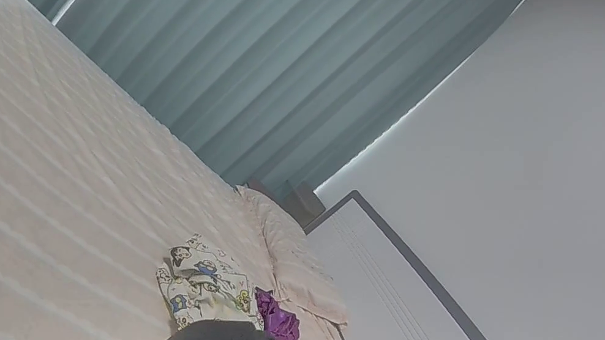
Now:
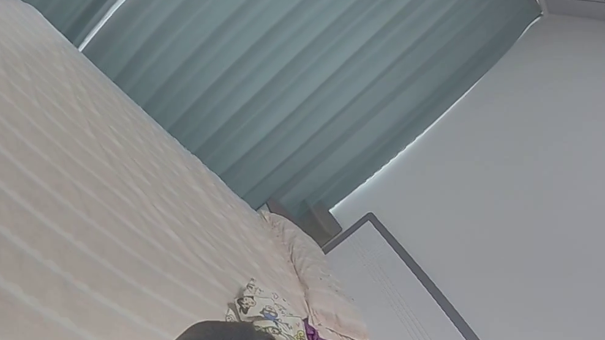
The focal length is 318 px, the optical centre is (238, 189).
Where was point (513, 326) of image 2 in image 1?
[509, 306]
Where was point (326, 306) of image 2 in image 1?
[296, 281]
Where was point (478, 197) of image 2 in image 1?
[469, 169]
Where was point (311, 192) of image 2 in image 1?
[295, 172]
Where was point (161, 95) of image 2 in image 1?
[135, 68]
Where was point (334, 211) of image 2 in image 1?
[318, 191]
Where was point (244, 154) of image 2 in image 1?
[221, 129]
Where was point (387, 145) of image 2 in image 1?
[373, 123]
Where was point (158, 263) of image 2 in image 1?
[80, 202]
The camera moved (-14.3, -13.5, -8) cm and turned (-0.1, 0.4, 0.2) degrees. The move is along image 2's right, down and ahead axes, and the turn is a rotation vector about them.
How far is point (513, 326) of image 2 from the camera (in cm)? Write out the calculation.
Same point in image 1: (509, 306)
Lens distortion: too large to triangulate
Depth ≈ 89.2 cm
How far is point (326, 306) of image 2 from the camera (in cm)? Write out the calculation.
Same point in image 1: (296, 281)
Lens distortion: too large to triangulate
Depth ≈ 117.8 cm
